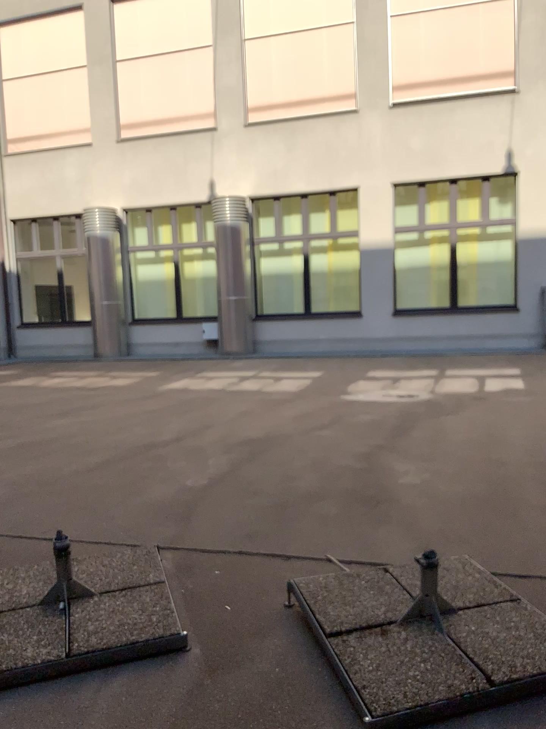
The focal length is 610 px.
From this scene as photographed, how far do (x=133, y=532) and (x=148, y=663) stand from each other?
49.6 inches

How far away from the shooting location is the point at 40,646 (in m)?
2.25

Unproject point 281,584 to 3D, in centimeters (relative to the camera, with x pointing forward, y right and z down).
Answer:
(275, 3, 99)

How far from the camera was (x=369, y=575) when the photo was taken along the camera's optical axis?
2.60 metres

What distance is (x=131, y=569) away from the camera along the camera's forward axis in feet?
8.98

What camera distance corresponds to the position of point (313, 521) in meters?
3.53

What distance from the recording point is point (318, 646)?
2.26 m

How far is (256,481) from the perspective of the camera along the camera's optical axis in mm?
4387

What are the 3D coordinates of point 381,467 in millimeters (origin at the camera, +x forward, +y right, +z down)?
(4621, 804, 786)

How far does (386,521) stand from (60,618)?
183cm

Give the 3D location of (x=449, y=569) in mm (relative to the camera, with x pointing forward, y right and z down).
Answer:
(2613, 745, 880)

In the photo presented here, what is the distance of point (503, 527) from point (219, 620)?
1.71m

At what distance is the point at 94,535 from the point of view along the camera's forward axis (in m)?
3.42

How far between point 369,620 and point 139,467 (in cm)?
290

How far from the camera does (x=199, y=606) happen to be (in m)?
2.58

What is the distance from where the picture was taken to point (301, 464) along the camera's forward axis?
4805 millimetres
